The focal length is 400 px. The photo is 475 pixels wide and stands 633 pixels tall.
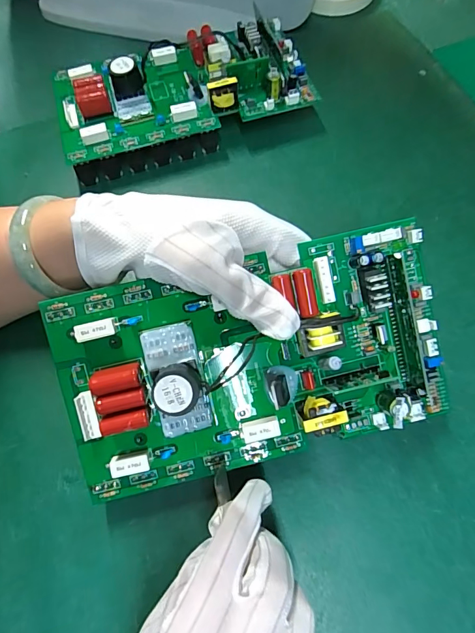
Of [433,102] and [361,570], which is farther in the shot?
[433,102]

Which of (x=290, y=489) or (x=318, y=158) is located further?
(x=318, y=158)

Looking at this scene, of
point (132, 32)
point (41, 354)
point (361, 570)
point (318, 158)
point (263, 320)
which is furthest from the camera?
point (132, 32)

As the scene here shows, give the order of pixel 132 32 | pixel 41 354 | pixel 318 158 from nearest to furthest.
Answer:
pixel 41 354
pixel 318 158
pixel 132 32

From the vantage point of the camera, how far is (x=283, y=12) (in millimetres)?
423

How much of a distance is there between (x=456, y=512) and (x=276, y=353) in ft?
0.501

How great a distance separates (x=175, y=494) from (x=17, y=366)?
0.498ft

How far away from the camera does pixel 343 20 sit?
1.481 feet

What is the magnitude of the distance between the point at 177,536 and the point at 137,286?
0.525 ft

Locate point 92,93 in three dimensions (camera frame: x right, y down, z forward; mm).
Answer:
(-126, -194, 351)

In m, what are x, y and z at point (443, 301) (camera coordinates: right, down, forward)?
(0.159, -0.012, 0.312)

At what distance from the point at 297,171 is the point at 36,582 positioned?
0.367 metres

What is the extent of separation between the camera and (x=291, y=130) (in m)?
0.383

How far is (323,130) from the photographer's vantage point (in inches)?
15.18

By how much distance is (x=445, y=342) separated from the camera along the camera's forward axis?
29.7cm

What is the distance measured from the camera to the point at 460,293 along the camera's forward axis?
31.4 centimetres

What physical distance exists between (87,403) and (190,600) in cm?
11.8

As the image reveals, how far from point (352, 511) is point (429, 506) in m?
0.049

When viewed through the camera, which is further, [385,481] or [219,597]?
[385,481]

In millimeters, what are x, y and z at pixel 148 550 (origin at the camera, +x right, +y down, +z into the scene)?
(-56, 147, 254)

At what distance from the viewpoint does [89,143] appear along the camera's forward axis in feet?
1.141

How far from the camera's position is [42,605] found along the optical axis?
0.242m

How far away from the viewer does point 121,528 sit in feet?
0.850
